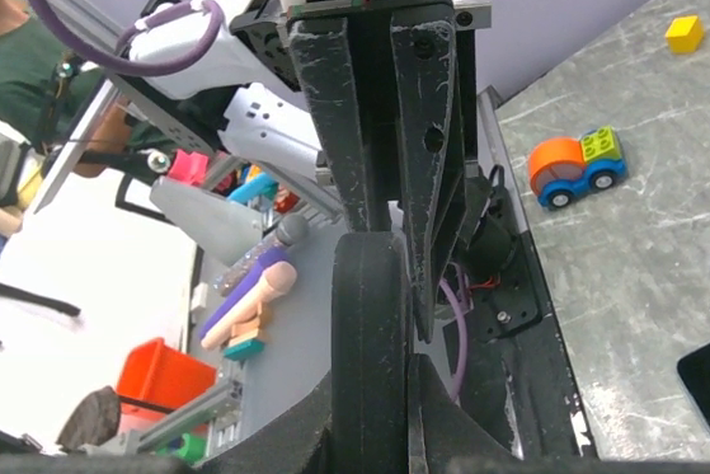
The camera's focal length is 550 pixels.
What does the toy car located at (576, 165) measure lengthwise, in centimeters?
9.1 cm
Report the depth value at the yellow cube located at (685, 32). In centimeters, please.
56.0 cm
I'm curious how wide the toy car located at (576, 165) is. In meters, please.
0.061 m
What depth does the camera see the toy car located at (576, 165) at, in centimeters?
55.9 cm
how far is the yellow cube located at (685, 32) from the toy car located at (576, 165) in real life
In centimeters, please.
17.9 cm
